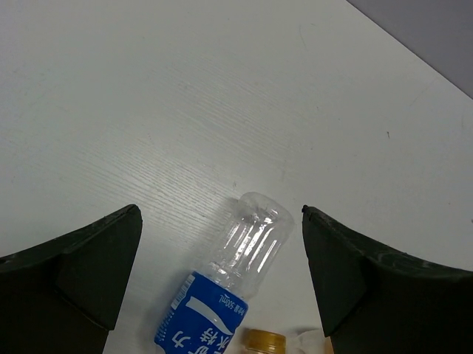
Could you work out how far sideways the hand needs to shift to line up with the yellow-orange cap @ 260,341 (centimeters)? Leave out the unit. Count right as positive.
3
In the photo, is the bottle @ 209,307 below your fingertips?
yes
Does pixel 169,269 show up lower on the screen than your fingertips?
yes
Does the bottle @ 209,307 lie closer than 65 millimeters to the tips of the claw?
no
